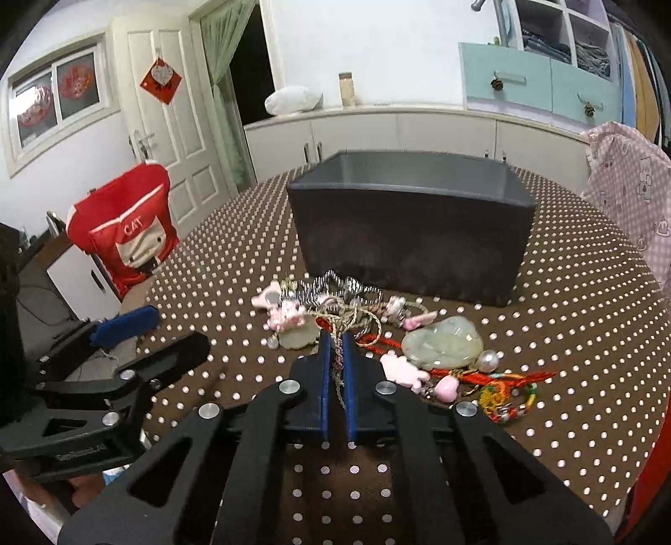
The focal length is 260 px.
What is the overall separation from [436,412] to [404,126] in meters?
0.982

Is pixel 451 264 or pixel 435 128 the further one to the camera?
pixel 435 128

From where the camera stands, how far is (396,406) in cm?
6.8

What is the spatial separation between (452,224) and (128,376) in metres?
0.164

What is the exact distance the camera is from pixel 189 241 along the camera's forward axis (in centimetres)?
26.7

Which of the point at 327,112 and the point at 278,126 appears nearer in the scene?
the point at 327,112

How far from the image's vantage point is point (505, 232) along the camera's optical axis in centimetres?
10.9

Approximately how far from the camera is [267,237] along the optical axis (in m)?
0.241

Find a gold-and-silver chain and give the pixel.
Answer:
(338, 360)

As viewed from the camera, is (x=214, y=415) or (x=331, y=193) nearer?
(x=214, y=415)

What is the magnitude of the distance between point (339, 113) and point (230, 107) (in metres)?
1.693

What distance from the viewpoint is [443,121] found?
748mm

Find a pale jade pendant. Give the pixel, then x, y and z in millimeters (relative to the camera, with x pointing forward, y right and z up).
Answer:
(445, 341), at (118, 55, -33)

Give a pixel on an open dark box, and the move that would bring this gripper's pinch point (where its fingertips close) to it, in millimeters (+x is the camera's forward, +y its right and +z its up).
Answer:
(411,225), offset (1, 39, 62)

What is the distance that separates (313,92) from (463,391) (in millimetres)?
1590

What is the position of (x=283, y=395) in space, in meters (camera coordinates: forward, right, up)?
(0.072, -0.016, -0.037)

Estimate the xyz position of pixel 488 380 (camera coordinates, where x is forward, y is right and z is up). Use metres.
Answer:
(0.097, 0.071, -0.049)

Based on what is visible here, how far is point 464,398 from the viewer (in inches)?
3.94

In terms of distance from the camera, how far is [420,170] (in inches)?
5.74

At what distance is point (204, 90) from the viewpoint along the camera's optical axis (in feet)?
5.168
